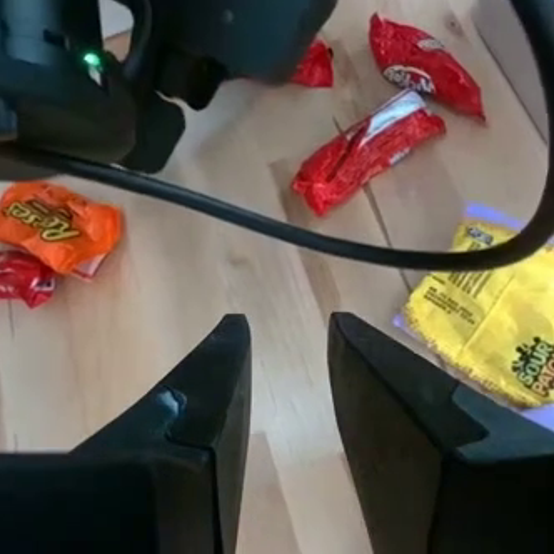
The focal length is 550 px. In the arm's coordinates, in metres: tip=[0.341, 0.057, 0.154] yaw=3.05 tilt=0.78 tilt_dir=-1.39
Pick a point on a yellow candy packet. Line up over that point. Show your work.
Yellow candy packet: at (521, 311)
Going straight down, the gripper lands at: (365, 413)
Gap right in the image ≈ 0.072 m
Gap up in the image ≈ 0.041 m
Image right, in the arm's axes = (cos(yaw), sin(yaw)) = (cos(3.05), sin(3.05)) = (-0.996, 0.091)
Image up, in the arm's axes = (-sin(yaw), cos(yaw)) = (-0.091, -0.996)
Move = gap right × image right + gap up × image up = 0.072 × (-0.996, 0.091) + 0.041 × (-0.091, -0.996) = (-0.075, -0.034) m
Goal = tip + move = (0.341, 0.057) + (-0.075, -0.034) = (0.266, 0.023) m
Length of the move = √((-0.075)² + (-0.034)²) = 0.082 m
Lined up already (within 0.02 m)? 0.082 ≥ 0.02, so no
